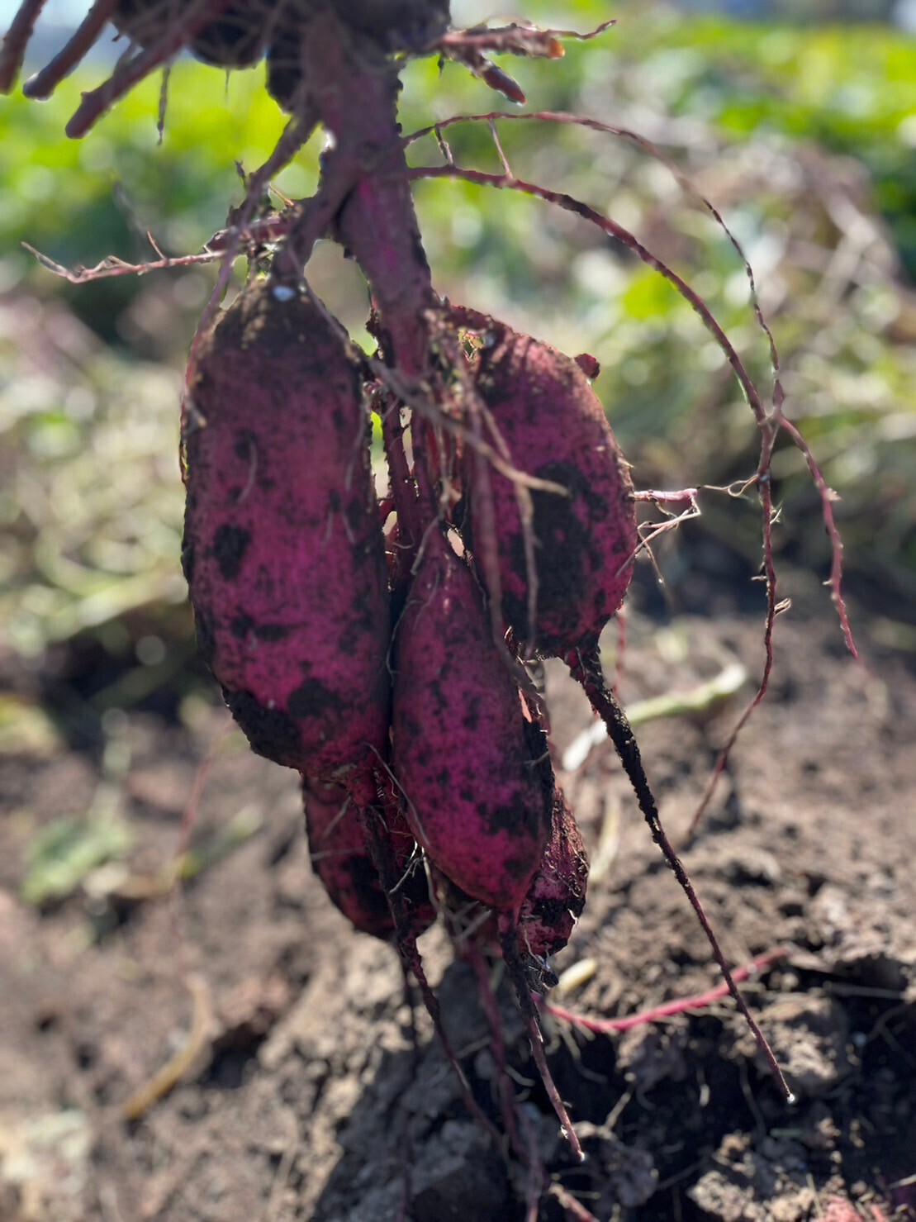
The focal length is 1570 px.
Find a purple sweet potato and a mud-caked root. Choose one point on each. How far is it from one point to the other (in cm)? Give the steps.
Purple sweet potato: at (288, 534), depth ≈ 50.8 cm
Mud-caked root: at (466, 739), depth ≈ 52.5 cm
Difference across the image ≈ 8.9 cm
Depth difference = 52.5 − 50.8 = 1.7 cm
Straight-line distance = √(difference across the image² + depth difference²) = √(8.9² + 1.7²) = 9.1 cm
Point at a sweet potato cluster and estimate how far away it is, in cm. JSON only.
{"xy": [412, 620], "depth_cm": 53.6}
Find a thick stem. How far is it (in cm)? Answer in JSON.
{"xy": [377, 185], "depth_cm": 50.8}
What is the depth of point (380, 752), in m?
0.55
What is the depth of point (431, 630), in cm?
53.0
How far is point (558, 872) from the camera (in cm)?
56.7
